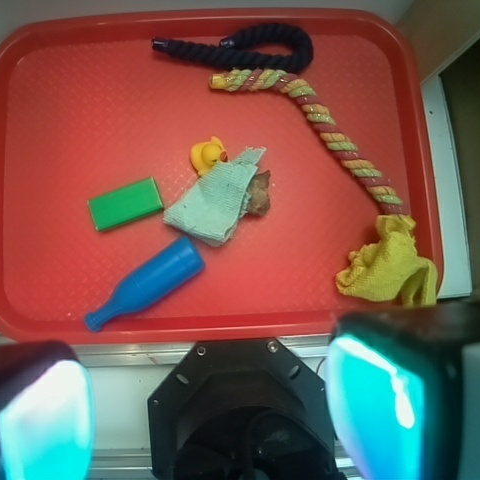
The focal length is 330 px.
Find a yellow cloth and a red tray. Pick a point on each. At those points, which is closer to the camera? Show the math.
Yellow cloth: at (388, 264), depth ≈ 23.8 cm
Red tray: at (39, 90), depth ≈ 30.4 cm
Depths: 23.8 < 30.4
Closer to the camera: yellow cloth
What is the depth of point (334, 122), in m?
0.288
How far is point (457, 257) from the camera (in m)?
0.299
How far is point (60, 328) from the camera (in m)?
0.282
